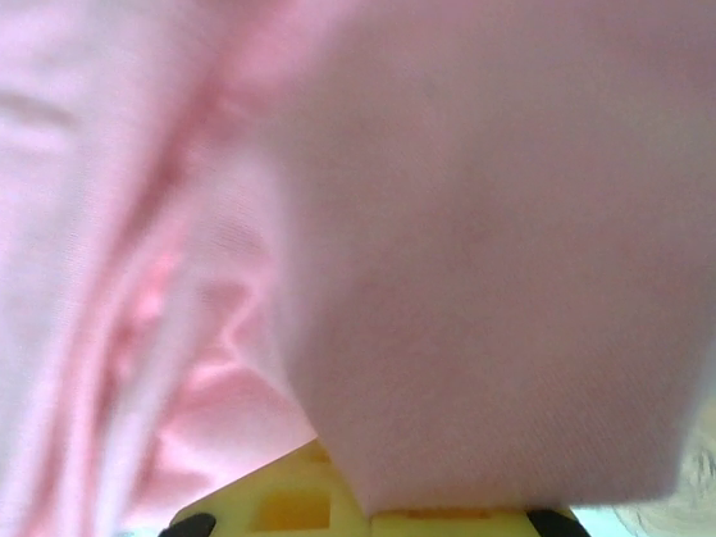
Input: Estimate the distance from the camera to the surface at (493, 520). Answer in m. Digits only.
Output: 0.061
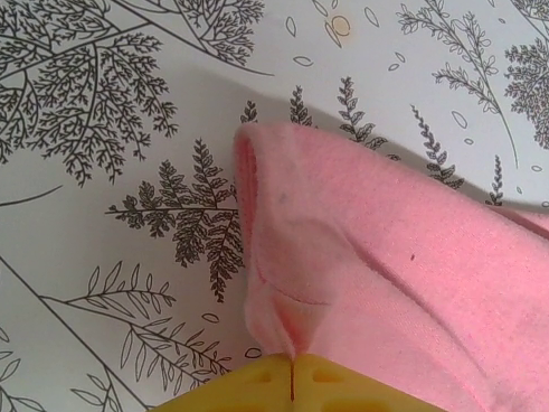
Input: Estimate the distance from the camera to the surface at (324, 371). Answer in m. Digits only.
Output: 0.082
